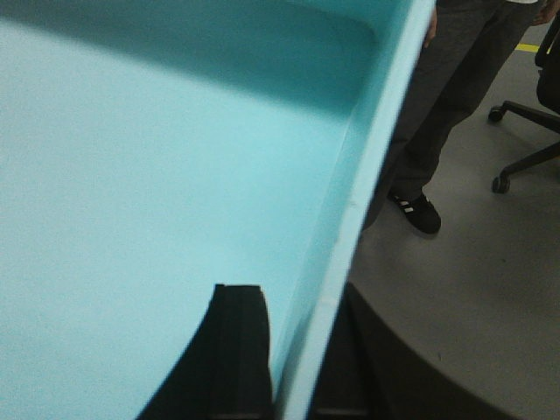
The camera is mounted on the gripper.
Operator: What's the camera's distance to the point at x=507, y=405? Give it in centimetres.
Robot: It's about 115.8 centimetres away.
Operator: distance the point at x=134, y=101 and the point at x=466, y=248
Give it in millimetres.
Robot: I'd say 1403 millimetres.
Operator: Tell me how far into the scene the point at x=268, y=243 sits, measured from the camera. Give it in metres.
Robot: Somewhere near 0.188 metres.
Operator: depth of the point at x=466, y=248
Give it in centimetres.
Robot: Around 141.3 centimetres.
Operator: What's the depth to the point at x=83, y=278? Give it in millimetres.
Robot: The depth is 189 millimetres.
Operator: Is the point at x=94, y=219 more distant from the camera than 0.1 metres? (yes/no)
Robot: Yes.
